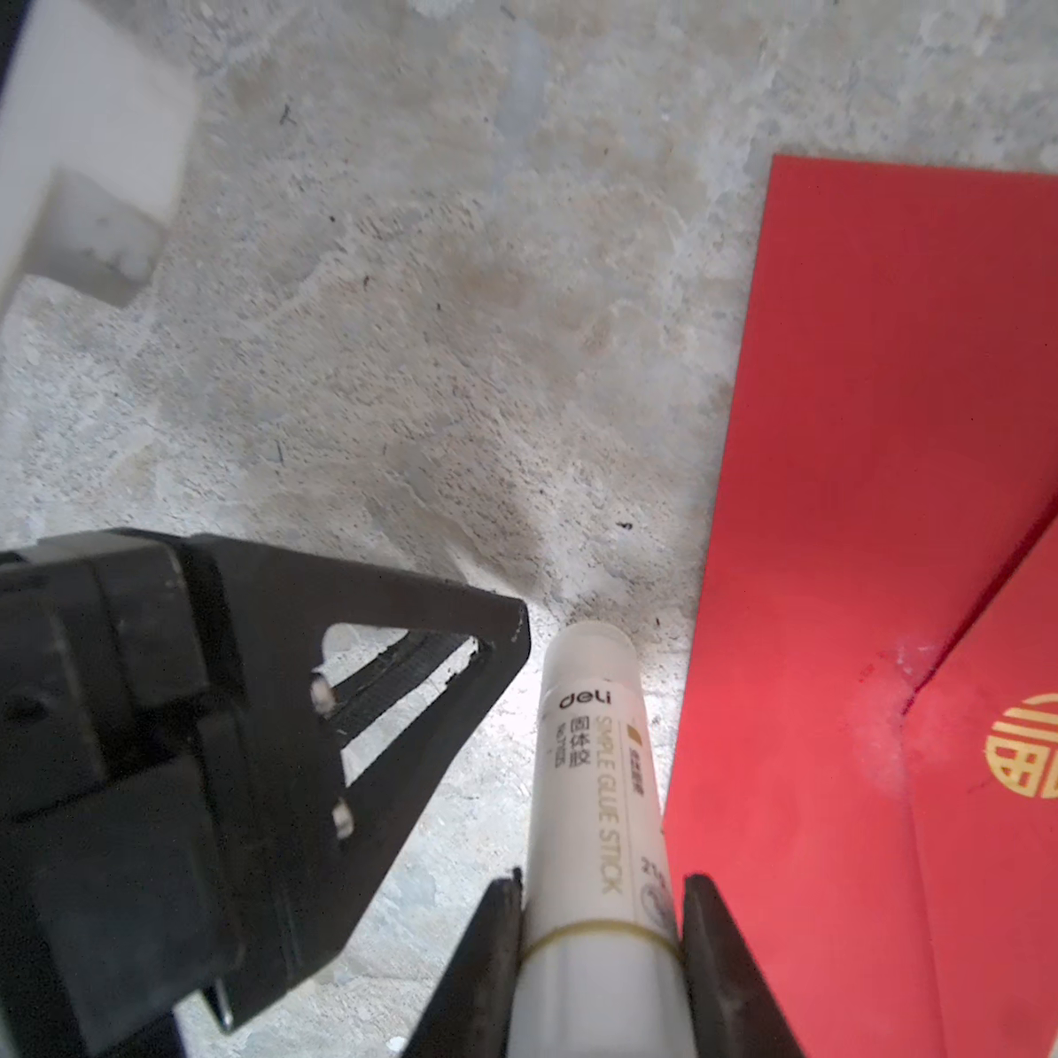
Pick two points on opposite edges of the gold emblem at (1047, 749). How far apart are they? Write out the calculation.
Physical size ~ 2.5 cm
Opposite edges: (1047, 694), (1047, 797)
Size in the image = 797 - 694 = 103 px
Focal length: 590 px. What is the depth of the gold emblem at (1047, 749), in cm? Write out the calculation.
Distance from the camera = focal length * physical size / size in the image = 590 * 2.5 / 103 = 14.3 cm
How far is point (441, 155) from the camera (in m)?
0.144
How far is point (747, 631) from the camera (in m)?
0.150
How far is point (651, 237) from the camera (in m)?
0.138
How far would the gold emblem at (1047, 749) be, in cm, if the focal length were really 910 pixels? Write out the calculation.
Distance from the camera = focal length * physical size / size in the image = 910 * 2.5 / 103 = 22.1 cm
